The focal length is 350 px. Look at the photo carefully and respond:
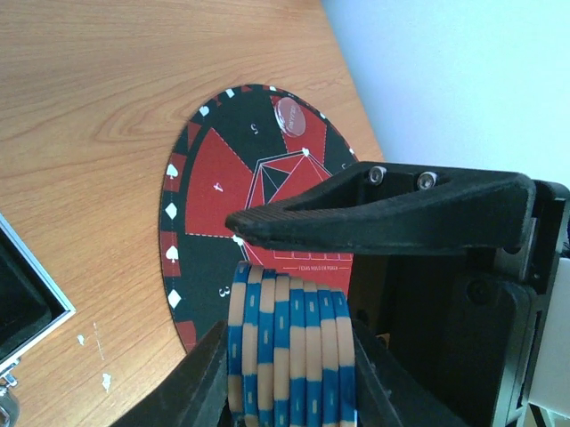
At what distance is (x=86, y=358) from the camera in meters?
0.258

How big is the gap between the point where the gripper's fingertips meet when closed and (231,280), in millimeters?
286

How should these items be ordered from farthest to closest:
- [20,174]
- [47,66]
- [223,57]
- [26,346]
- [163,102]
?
[223,57], [163,102], [47,66], [20,174], [26,346]

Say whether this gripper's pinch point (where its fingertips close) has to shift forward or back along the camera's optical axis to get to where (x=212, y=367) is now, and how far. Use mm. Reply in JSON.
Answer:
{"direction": "back", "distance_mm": 29}

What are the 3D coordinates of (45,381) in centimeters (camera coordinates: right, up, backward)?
(-16.2, -11.5, -23.7)

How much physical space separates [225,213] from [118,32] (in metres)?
0.212

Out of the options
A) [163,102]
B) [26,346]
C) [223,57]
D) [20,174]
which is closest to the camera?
[26,346]

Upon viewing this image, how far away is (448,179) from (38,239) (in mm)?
273

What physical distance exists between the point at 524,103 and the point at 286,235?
2.517 feet

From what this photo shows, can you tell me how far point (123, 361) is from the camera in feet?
0.906

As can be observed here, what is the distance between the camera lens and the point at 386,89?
0.774 metres

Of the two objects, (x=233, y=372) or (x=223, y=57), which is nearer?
(x=233, y=372)

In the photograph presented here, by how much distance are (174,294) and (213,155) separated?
0.532ft

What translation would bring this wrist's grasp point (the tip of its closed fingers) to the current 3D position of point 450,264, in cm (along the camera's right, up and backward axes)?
(5.7, 1.7, -2.6)

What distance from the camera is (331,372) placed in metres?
0.064

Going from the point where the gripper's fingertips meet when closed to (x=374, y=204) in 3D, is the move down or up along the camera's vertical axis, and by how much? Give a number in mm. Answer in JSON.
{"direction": "up", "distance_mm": 38}

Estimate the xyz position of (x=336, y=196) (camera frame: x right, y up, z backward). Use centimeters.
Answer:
(1.8, 0.6, -11.8)

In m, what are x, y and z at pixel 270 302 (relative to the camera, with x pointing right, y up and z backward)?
(-0.003, -0.019, -0.077)

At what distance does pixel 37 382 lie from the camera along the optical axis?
0.765ft

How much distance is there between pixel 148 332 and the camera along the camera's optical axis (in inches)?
11.70

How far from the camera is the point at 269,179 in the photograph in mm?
459

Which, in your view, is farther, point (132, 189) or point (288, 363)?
point (132, 189)

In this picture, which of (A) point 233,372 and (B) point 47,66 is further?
(B) point 47,66

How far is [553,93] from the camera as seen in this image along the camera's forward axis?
0.629 metres

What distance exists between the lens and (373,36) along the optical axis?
749mm

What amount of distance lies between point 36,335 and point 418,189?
0.234m

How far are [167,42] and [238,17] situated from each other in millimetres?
154
